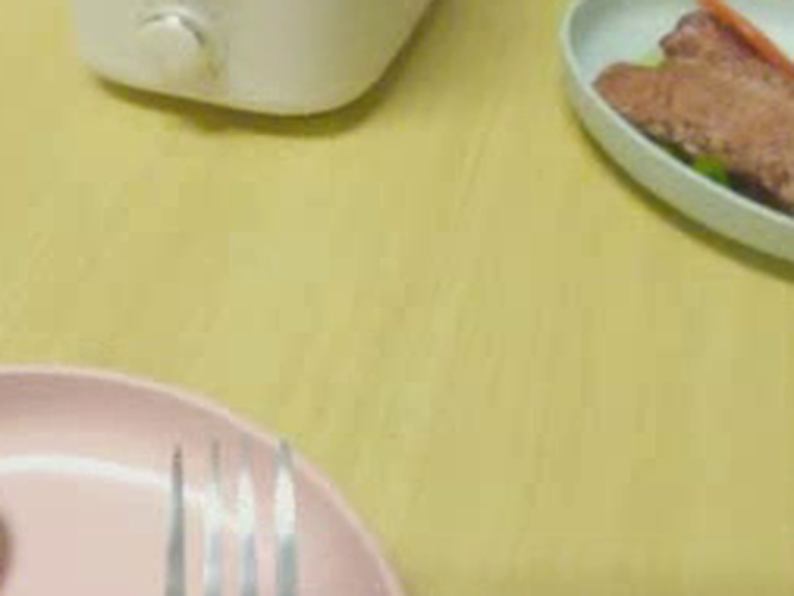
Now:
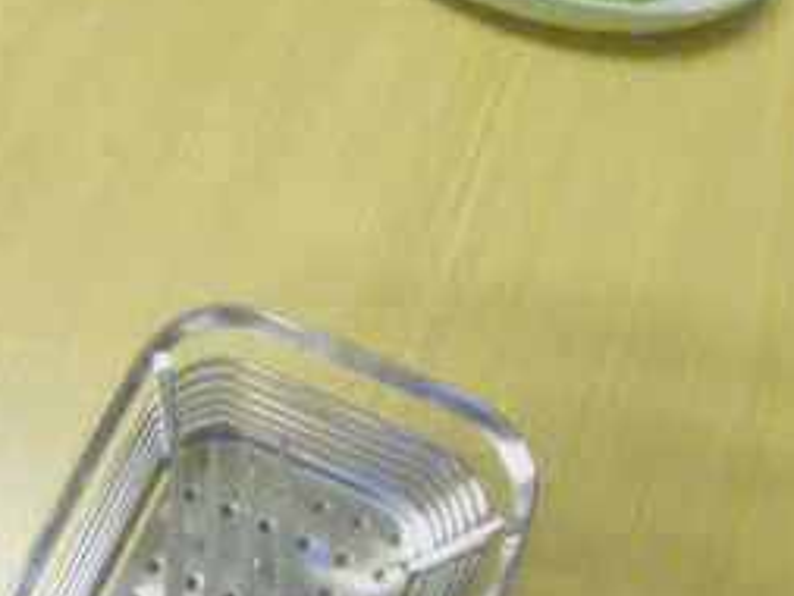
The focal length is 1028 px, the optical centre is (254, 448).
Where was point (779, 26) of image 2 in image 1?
out of view
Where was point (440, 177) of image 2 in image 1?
out of view
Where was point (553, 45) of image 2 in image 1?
out of view
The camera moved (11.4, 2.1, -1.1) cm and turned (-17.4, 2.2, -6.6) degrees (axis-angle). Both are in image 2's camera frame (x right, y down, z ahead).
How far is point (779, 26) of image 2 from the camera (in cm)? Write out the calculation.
In image 1: out of view, so can't triangulate
Depth ≈ 31.7 cm
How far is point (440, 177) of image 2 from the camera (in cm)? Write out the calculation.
In image 1: out of view, so can't triangulate
Depth ≈ 29.4 cm
